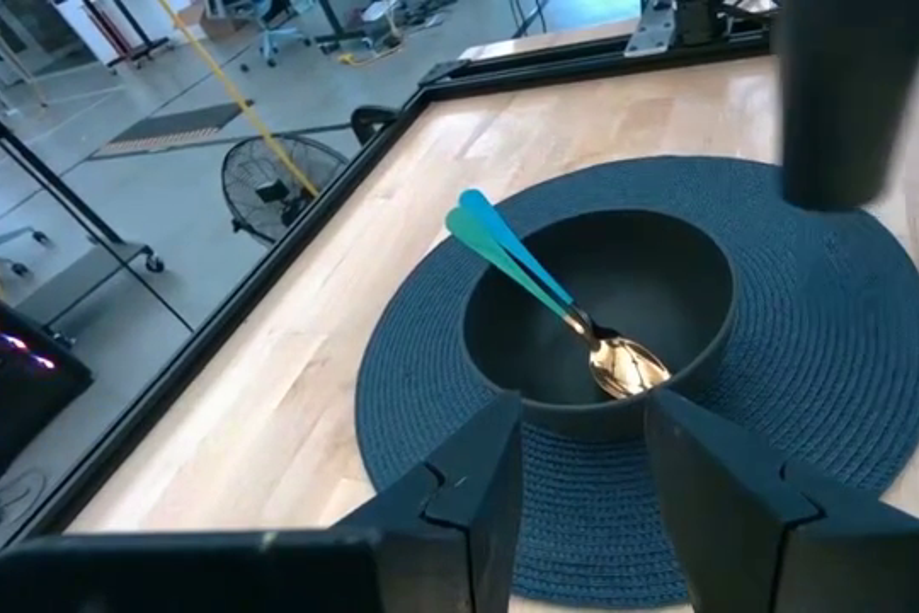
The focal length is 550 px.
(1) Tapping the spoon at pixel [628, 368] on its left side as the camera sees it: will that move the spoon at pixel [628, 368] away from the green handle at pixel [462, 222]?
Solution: yes
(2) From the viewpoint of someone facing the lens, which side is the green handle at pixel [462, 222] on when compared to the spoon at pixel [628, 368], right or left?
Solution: right
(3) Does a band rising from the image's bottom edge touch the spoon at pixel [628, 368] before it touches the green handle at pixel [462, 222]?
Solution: yes
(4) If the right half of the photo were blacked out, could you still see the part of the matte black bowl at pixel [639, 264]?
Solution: no
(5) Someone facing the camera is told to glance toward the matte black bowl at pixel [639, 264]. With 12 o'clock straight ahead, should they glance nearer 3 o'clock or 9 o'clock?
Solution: 9 o'clock
